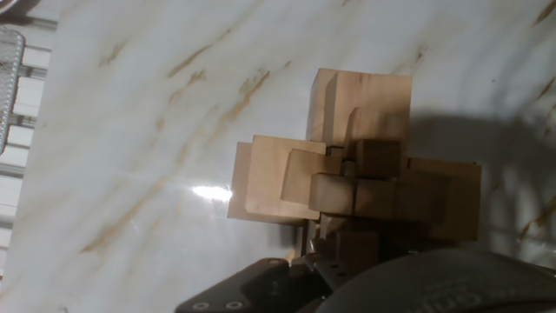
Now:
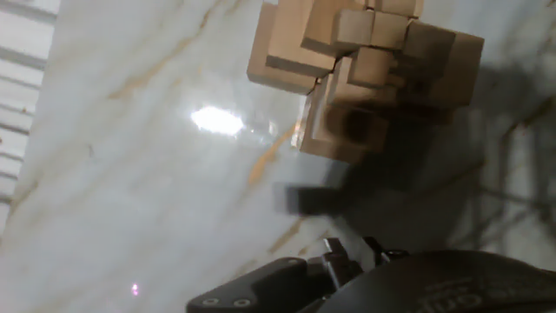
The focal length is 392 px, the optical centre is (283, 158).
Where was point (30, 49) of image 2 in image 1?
out of view
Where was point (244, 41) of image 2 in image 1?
[224, 172]
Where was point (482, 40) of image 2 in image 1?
[479, 166]
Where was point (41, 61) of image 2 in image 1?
[9, 218]
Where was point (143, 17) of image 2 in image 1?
[116, 161]
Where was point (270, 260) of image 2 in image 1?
out of view
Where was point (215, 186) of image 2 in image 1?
out of view
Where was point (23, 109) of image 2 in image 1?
out of view
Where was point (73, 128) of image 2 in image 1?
[45, 288]
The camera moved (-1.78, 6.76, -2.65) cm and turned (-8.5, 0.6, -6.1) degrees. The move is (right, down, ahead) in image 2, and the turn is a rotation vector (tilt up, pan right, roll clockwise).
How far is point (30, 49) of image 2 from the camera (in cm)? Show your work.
Same point in image 1: out of view, so can't triangulate
Depth by eye ≈ 37.0 cm
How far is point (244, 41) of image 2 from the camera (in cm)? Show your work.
Same point in image 1: (224, 172)
Lens distortion: small
With the camera's turn undone = (224, 172) rotated by (8.5, -0.6, 6.1) degrees = (221, 107)
Parallax in y = 107 - 41 = 66 px
Pixels from centre = 107 - 158 = -51 px
Depth = (focal length × move down - pixels from centre × move ahead) / parallax = (392 × 6.76 - (-51) × (-2.65)) / 66 = (2649.92 - 135.15) / 66 = 2514.77 / 66 = 38.1 cm
